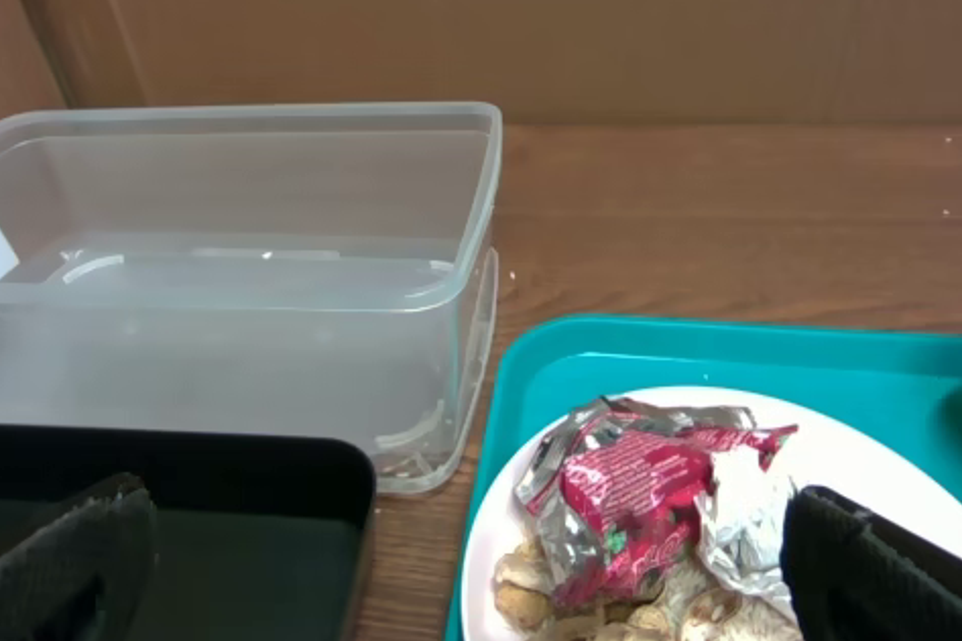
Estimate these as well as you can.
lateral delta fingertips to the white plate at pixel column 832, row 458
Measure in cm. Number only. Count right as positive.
14.9
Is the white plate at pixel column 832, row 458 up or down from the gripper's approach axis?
down
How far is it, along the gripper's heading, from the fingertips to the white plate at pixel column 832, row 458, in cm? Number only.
13.9
